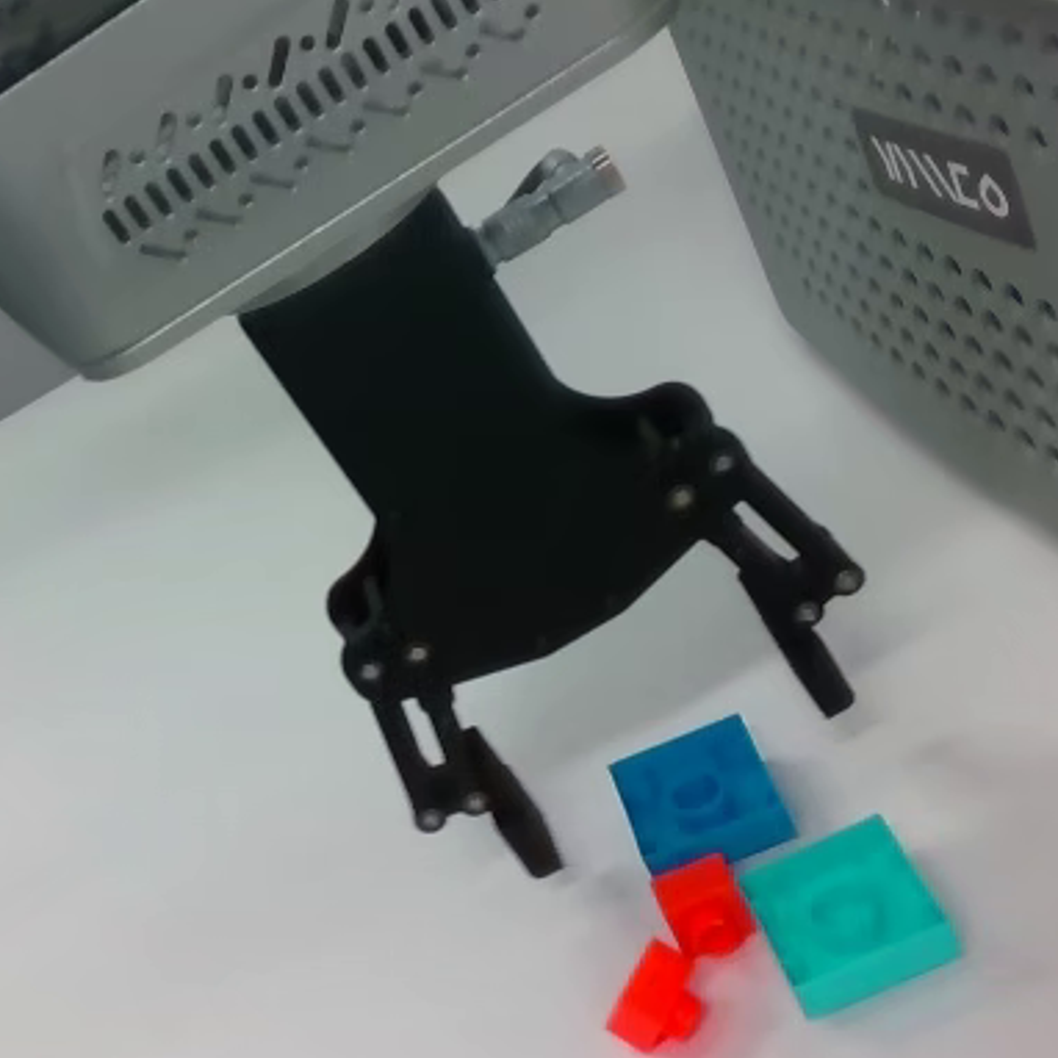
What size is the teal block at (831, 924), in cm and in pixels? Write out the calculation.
Real size ≈ 3.1 cm
Edges: (773, 950), (922, 884)
Size in pixels = sqrt((922 - 773)^2 + (950 - 884)^2) = 163 px
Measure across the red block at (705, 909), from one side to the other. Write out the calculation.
Real size ≈ 1.5 cm
Edges: (672, 925), (740, 893)
Size in pixels = sqrt((740 - 672)^2 + (925 - 893)^2) = 75 px
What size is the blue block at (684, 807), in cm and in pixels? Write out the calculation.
Real size ≈ 3.1 cm
Edges: (631, 829), (768, 775)
Size in pixels = sqrt((768 - 631)^2 + (829 - 775)^2) = 147 px
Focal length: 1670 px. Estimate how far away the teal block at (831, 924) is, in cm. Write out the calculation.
Depth = focal length * real size / size in pixels = 1670 * 3.1 / 163 = 31.8 cm
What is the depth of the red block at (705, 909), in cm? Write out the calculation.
Depth = focal length * real size / size in pixels = 1670 * 1.5 / 75 = 33.4 cm
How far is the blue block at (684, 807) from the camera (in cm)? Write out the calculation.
Depth = focal length * real size / size in pixels = 1670 * 3.1 / 147 = 35.2 cm
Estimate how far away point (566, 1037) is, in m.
0.345
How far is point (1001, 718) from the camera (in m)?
0.358
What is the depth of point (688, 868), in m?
0.346
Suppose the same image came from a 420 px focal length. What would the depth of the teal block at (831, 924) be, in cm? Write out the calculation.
Depth = focal length * real size / size in pixels = 420 * 3.1 / 163 = 8.0 cm
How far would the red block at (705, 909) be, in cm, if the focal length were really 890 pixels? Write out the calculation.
Depth = focal length * real size / size in pixels = 890 * 1.5 / 75 = 17.8 cm
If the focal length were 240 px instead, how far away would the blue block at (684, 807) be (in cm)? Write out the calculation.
Depth = focal length * real size / size in pixels = 240 * 3.1 / 147 = 5.1 cm
